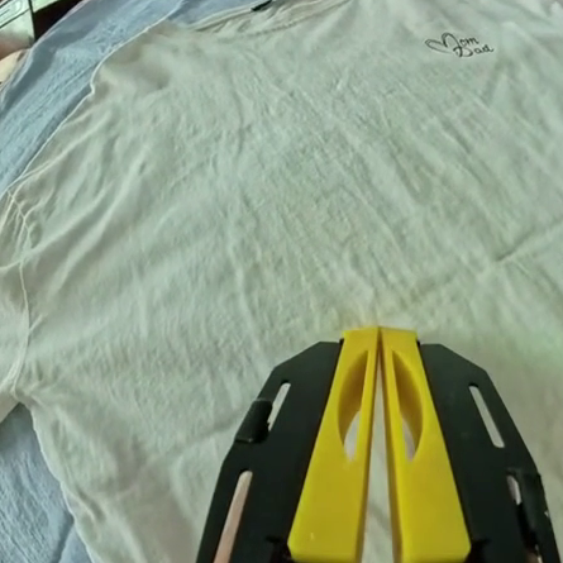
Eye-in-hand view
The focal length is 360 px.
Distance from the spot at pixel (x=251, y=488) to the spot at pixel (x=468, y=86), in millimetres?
Roughly 335 mm.

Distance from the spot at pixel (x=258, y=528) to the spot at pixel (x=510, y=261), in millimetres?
Roughly 214 mm.

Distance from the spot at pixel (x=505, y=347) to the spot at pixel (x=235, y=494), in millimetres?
Roughly 181 mm.

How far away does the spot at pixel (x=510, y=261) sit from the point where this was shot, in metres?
About 0.197 m from the camera.

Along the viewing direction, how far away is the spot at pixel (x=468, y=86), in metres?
0.263 m or so.

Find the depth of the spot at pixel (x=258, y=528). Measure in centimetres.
Looks like 6.0 cm.

